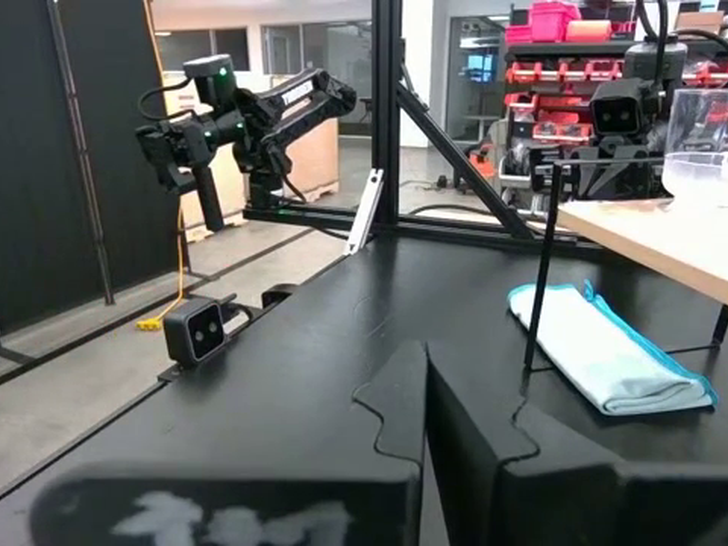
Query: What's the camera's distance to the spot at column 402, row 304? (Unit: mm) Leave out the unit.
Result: 564
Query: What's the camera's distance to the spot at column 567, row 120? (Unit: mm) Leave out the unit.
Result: 2171
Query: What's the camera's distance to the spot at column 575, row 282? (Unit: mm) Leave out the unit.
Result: 614
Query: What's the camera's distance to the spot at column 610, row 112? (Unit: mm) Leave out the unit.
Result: 508
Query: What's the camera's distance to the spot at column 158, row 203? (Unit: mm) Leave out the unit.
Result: 2509
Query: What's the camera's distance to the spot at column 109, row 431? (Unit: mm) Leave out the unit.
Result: 368
